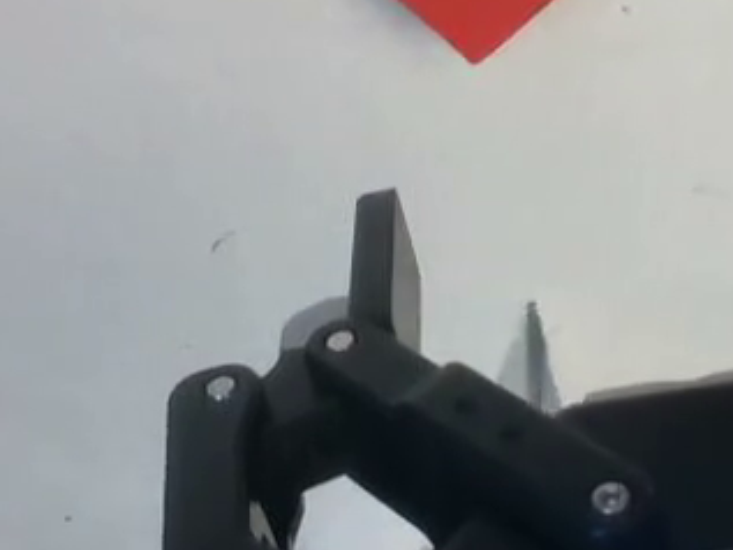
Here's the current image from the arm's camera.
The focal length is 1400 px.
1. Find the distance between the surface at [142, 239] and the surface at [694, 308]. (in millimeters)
That's roughly 274 mm.
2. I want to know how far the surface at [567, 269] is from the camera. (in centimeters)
68.3 cm or so.
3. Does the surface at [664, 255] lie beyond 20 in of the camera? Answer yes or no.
yes
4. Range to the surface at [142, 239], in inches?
It's about 26.1 in away.
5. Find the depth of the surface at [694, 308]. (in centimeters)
About 70.3 cm.
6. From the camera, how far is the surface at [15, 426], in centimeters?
The camera is 73.8 cm from the surface at [15, 426].
